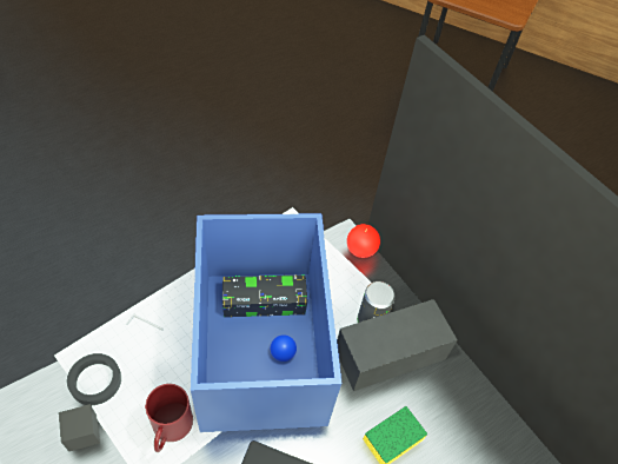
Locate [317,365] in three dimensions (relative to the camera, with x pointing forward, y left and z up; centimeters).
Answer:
(126.6, -1.8, -29.0)

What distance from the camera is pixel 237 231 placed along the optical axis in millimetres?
1250

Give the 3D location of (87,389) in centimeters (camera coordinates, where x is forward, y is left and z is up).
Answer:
(119.7, 45.6, -32.4)

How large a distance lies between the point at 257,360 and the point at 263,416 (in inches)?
6.53

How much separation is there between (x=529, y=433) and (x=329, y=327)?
1.659ft

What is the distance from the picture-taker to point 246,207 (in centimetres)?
236.0

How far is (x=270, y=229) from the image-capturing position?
4.112ft

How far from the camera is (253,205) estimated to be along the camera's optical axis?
237.0cm

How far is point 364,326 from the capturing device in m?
1.23

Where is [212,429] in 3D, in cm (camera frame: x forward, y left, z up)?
(115.1, 19.1, -39.1)

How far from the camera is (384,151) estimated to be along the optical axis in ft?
8.58

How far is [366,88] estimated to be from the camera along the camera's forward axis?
2.87 m

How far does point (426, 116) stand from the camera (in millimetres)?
1238

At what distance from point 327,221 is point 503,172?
1.27m

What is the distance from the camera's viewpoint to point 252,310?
1.30m
